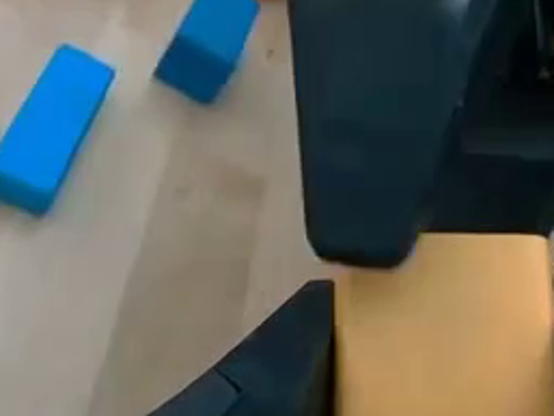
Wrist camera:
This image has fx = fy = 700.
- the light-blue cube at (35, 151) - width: 2 cm
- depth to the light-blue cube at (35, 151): 25 cm
